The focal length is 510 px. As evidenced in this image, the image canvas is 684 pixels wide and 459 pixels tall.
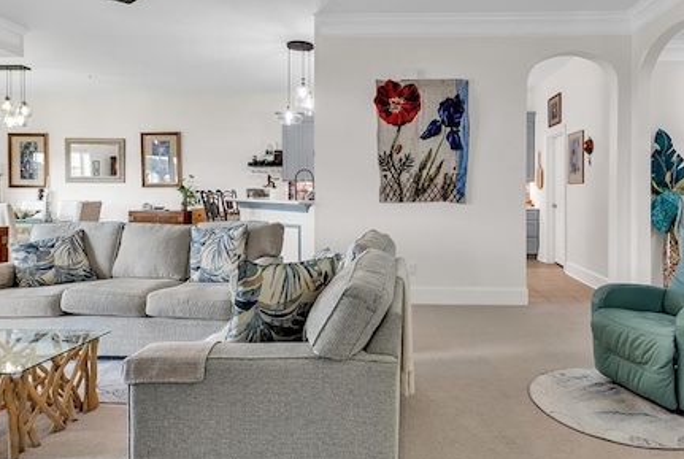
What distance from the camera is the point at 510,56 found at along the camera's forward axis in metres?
4.69

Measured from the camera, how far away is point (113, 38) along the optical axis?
584 cm

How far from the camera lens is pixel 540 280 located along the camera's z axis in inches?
244

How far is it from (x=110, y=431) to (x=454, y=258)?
10.7 ft

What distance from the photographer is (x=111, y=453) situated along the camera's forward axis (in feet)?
7.71

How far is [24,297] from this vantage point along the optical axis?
351 centimetres

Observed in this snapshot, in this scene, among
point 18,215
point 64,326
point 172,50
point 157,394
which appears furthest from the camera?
point 18,215

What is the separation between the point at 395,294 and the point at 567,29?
12.8ft

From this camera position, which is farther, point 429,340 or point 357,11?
point 357,11

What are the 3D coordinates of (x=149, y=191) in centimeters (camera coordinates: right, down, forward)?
(-319, -66, 890)

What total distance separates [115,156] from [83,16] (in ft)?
13.4

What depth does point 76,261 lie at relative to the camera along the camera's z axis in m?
3.83

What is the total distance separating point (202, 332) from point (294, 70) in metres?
4.72

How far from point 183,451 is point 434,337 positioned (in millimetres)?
2486

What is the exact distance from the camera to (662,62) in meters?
5.02

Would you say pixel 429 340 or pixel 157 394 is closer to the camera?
pixel 157 394

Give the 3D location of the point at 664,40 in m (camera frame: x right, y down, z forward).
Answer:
(2.80, -1.64, 4.07)

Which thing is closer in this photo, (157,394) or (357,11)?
(157,394)

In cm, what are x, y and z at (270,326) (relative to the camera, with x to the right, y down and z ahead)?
(-26, 35, 194)

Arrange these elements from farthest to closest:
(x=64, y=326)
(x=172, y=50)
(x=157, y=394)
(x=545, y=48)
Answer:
(x=172, y=50) > (x=545, y=48) > (x=64, y=326) > (x=157, y=394)

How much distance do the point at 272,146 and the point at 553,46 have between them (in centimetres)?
514

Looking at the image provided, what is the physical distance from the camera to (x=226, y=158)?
877 centimetres

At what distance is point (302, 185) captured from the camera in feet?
23.1
